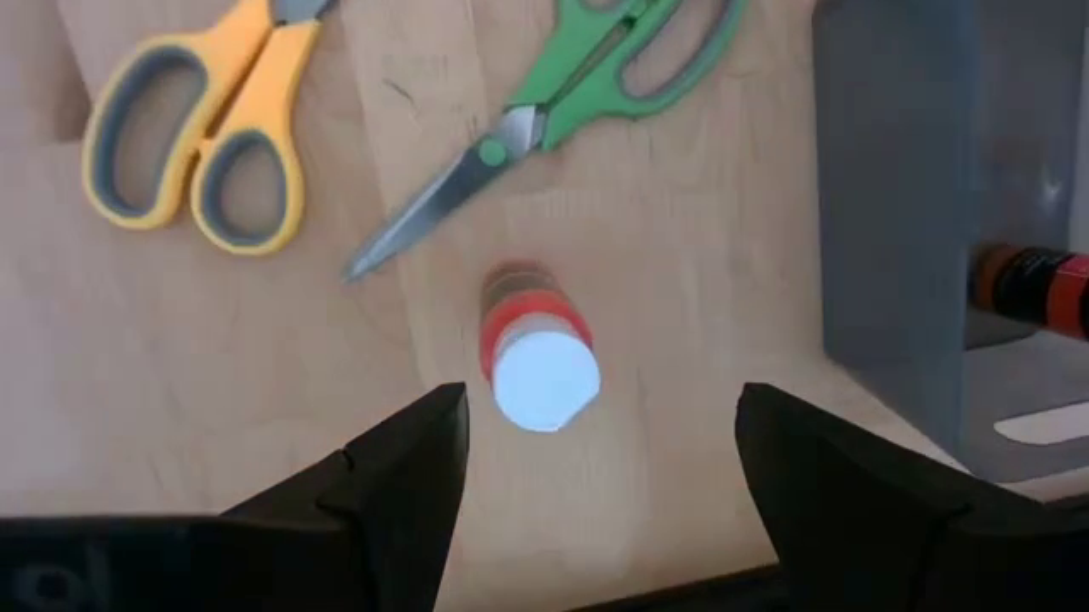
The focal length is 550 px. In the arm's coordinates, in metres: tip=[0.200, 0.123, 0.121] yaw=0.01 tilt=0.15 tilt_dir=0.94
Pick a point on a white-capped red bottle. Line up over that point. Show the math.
White-capped red bottle: pixel (543, 361)
Spot straight below the gripper: (580, 355)
Offset right in the picture ≈ -0.009 m
Offset up in the picture ≈ -0.001 m
Picture right, in the arm's axes = (cos(yaw), sin(yaw)) = (cos(0.01), sin(0.01)) = (1.000, 0.010)
Picture up, in the arm's axes = (-sin(yaw), cos(yaw)) = (-0.010, 1.000)
Move = offset right × picture right + offset up × picture up = -0.009 × (1.000, 0.010) + (-0.001) × (-0.010, 1.000) = (-0.009, -0.001) m
Goal = tip + move = (0.200, 0.123) + (-0.009, -0.001) = (0.191, 0.122) m
Length of the move = √((-0.009)² + (-0.001)²) = 0.009 m
Lined up to begin with (within 0.02 m)? 0.009 < 0.02, so yes
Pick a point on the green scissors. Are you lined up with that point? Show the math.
Green scissors: pixel (570, 102)
Spot straight below the gripper: (580, 355)
Offset right in the picture ≈ 0.008 m
Offset up in the picture ≈ 0.070 m
Picture right, in the arm's axes = (cos(yaw), sin(yaw)) = (cos(0.01), sin(0.01)) = (1.000, 0.010)
Picture up, in the arm's axes = (-sin(yaw), cos(yaw)) = (-0.010, 1.000)
Move = offset right × picture right + offset up × picture up = 0.008 × (1.000, 0.010) + 0.070 × (-0.010, 1.000) = (0.007, 0.070) m
Goal = tip + move = (0.200, 0.123) + (0.007, 0.070) = (0.207, 0.193) m
Length of the move = √(0.007² + 0.070²) = 0.070 m
Lined up (within 0.02 m)? 0.070 ≥ 0.02, so no
